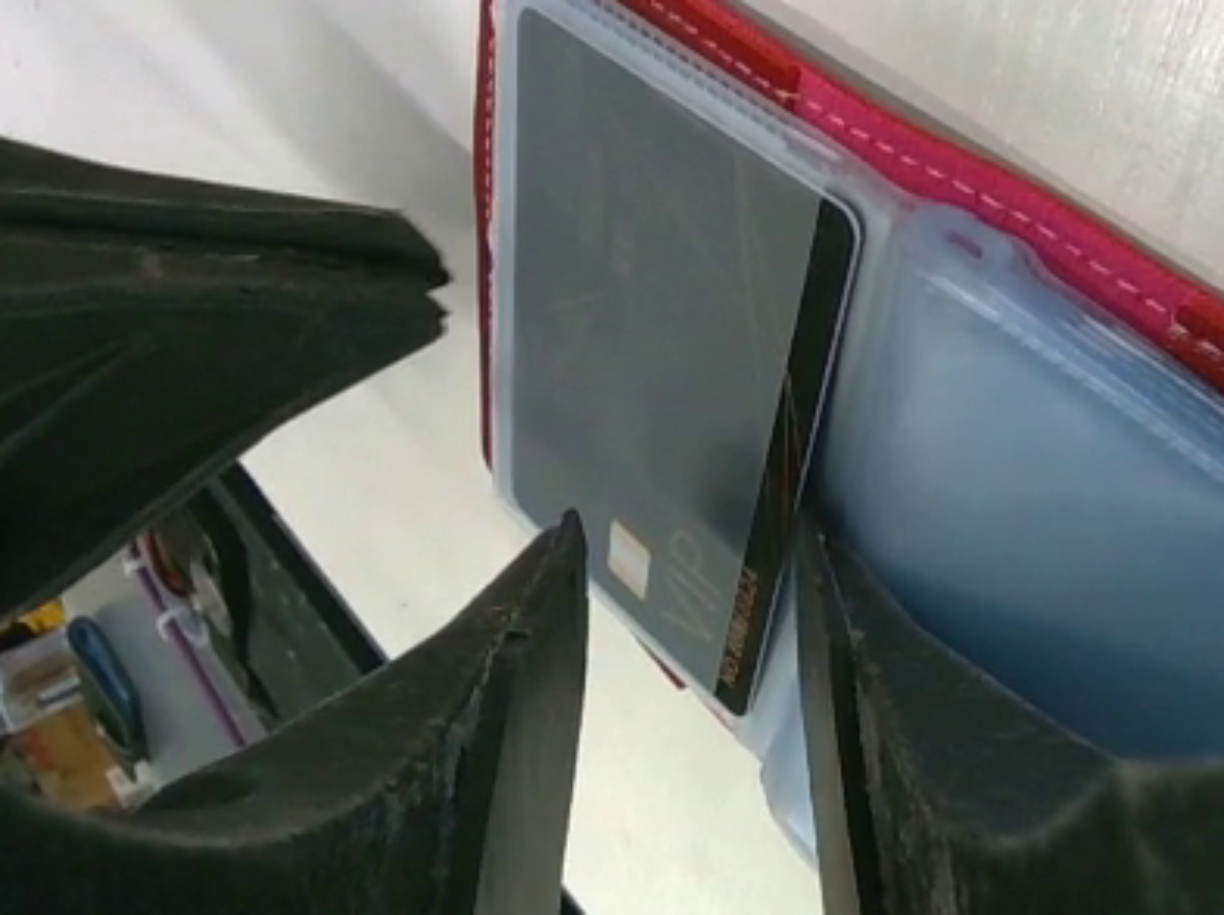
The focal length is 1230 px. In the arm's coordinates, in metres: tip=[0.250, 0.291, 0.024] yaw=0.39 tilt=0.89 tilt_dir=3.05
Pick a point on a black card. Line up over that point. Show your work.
Black card: pixel (677, 275)
Where the gripper would land: (739, 529)
Gap right in the picture ≈ -0.010 m
Gap up in the picture ≈ 0.032 m
Picture right, in the arm's axes = (cos(yaw), sin(yaw)) = (cos(0.39), sin(0.39)) = (0.925, 0.380)
Picture up, in the arm's axes = (-sin(yaw), cos(yaw)) = (-0.380, 0.925)
Move = gap right · picture right + gap up · picture up = -0.010 · (0.925, 0.380) + 0.032 · (-0.380, 0.925) = (-0.021, 0.026) m
New position = tip + move = (0.250, 0.291) + (-0.021, 0.026) = (0.229, 0.317) m
Length of the move = √((-0.021)² + 0.026²) = 0.033 m
Lined up before moving (within 0.02 m)? 0.033 ≥ 0.02, so no
